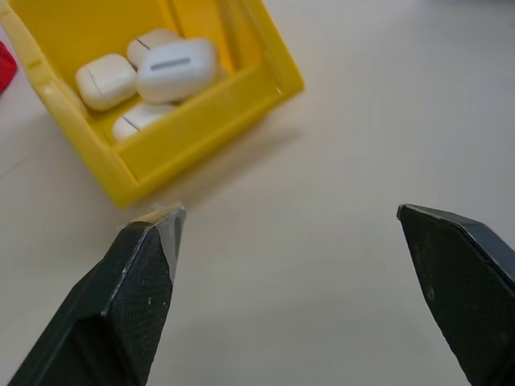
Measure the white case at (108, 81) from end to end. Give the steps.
Real size ≈ 4.0 cm
Opposite edges: (80, 95), (133, 69)
Size in the image = √((133 − 80)² + (95 − 69)²) = 59 px
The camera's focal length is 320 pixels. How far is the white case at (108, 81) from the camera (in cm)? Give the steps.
Distance = focal length × real size ÷ size in the image = 320 × 4.0 ÷ 59 = 21.7 cm
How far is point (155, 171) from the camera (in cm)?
15.4
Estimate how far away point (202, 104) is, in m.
0.164
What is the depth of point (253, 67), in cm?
17.2
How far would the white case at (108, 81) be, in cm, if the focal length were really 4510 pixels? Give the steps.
Distance = focal length × real size ÷ size in the image = 4510 × 4.0 ÷ 59 = 305.8 cm
